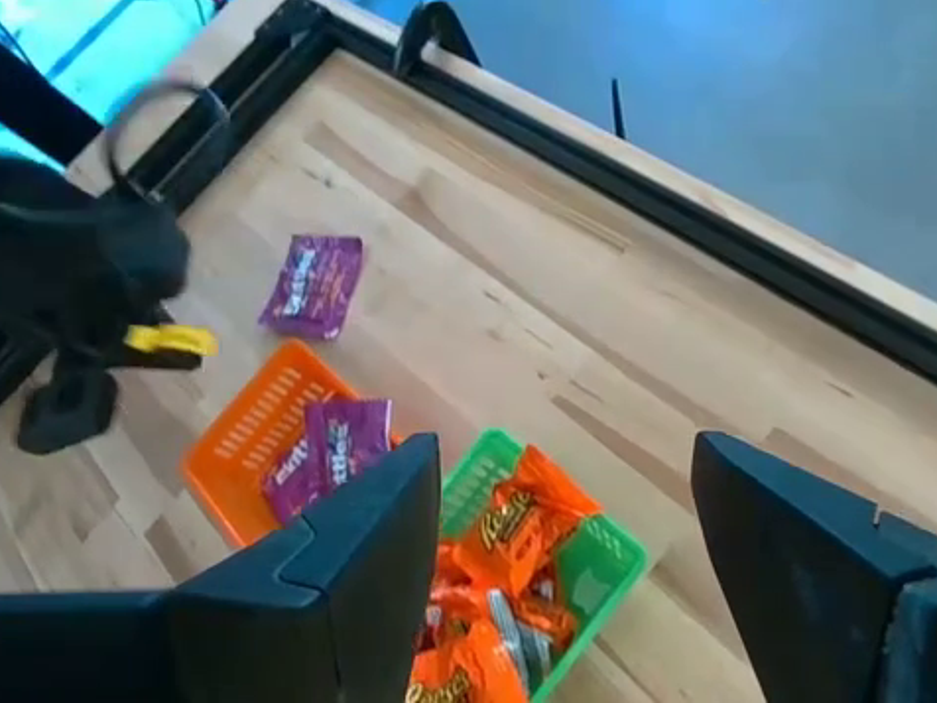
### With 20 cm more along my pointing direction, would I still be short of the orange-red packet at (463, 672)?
No

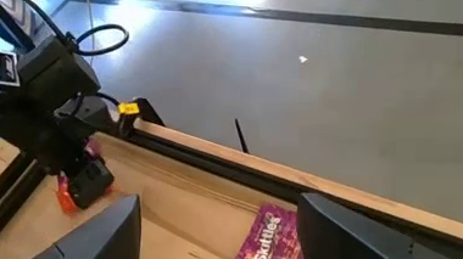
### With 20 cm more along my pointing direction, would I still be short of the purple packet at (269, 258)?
Yes

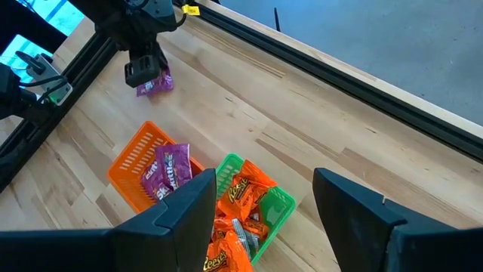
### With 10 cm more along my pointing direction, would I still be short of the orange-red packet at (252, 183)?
Yes

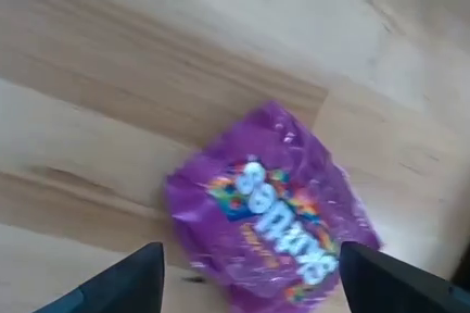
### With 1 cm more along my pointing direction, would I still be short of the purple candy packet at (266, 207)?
Yes

